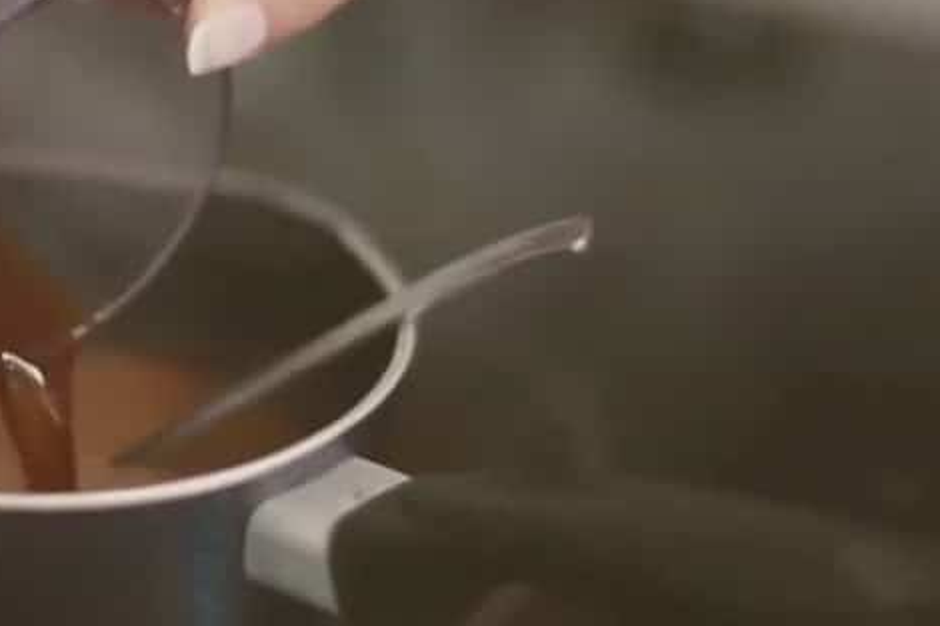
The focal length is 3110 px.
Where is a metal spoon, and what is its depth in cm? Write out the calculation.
Position in the image: (367, 329)
Opposite edges: (115, 461), (583, 217)
Span in pixels = √((583 - 115)² + (461 - 217)²) = 528 px
True span ≈ 10.9 cm
Depth = focal length × true span / span in pixels = 3110 × 10.9 / 528 = 64.2 cm
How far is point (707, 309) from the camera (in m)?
0.76
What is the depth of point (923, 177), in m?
0.79
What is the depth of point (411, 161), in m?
0.82
